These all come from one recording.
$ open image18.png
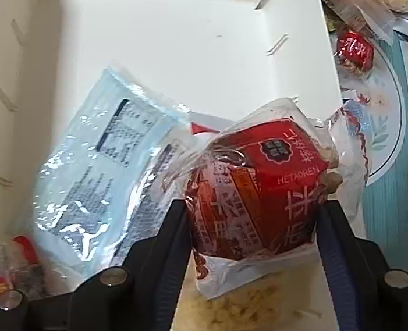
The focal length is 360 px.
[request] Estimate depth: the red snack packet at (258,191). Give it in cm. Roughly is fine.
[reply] Approx. 11 cm
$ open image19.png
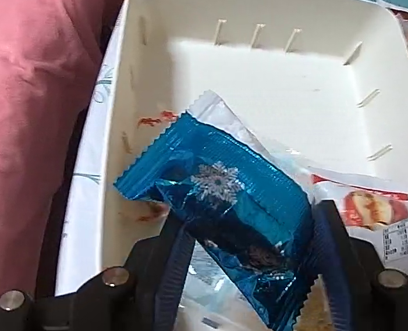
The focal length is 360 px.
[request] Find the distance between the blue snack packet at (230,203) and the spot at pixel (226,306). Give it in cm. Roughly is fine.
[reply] Approx. 16 cm
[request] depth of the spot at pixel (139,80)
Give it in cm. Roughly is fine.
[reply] Approx. 31 cm
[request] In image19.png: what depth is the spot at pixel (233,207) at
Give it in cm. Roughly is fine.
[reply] Approx. 11 cm
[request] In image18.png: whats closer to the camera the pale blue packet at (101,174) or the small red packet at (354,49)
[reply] The pale blue packet
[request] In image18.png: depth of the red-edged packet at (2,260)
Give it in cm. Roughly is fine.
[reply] Approx. 19 cm
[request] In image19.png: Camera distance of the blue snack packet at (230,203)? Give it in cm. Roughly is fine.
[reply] Approx. 11 cm
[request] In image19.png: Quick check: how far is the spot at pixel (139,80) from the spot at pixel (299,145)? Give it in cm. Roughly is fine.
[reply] Approx. 16 cm
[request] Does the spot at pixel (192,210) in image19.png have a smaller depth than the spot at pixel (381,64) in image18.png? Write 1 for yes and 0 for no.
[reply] 1
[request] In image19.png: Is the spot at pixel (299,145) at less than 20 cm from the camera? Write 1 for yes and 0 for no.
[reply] 0
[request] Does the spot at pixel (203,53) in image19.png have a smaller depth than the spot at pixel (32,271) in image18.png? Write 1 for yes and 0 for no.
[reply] 0
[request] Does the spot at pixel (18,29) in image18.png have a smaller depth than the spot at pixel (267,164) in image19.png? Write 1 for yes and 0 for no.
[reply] 0
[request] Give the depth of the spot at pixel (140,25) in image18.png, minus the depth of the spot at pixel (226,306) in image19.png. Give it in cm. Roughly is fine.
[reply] 5 cm
